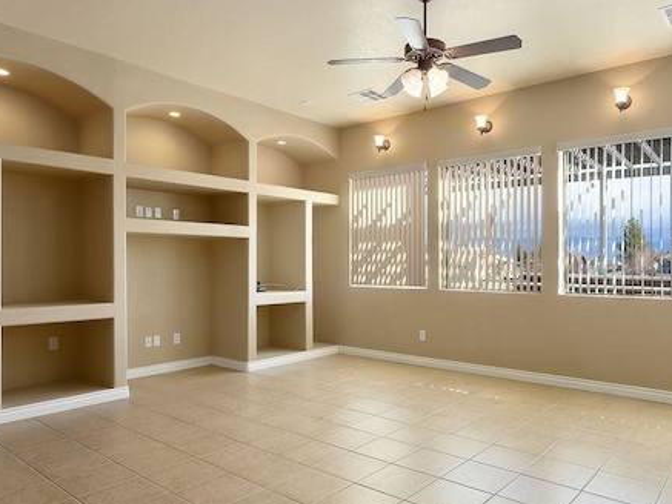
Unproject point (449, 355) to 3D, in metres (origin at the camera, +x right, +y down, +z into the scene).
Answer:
(1.47, 1.33, 6.17)

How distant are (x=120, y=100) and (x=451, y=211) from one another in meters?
3.89

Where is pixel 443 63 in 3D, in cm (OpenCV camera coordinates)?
(80, -137, 364)

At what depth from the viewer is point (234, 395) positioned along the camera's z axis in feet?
16.9

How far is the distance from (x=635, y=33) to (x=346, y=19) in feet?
8.22

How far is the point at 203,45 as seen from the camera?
4844 millimetres

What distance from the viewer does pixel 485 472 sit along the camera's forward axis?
10.2ft

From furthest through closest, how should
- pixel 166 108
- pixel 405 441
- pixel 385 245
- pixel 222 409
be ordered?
1. pixel 385 245
2. pixel 166 108
3. pixel 222 409
4. pixel 405 441

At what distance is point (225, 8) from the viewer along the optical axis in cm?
413

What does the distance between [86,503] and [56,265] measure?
3265mm

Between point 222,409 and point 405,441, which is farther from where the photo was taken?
point 222,409

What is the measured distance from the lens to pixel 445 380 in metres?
5.60

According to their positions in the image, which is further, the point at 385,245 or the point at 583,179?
the point at 385,245

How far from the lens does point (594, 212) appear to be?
16.7 ft

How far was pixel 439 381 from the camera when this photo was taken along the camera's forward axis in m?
5.54

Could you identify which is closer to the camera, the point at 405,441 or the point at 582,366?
the point at 405,441

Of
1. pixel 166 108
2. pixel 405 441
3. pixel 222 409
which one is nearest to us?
pixel 405 441

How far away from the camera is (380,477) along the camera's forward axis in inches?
122

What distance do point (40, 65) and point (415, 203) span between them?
4.26m

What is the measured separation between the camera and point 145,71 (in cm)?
545

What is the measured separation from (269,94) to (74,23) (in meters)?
2.18

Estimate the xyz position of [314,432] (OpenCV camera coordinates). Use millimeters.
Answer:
(-161, 1457, 3964)

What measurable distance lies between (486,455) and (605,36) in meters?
3.71
